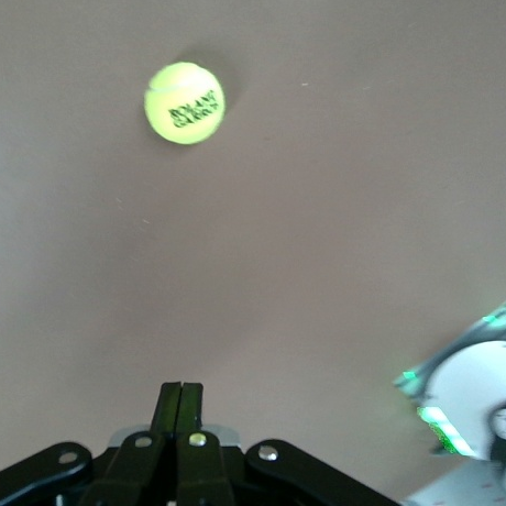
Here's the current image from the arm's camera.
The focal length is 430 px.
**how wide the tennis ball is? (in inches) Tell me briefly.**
The span of the tennis ball from edge to edge is 2.6 inches.

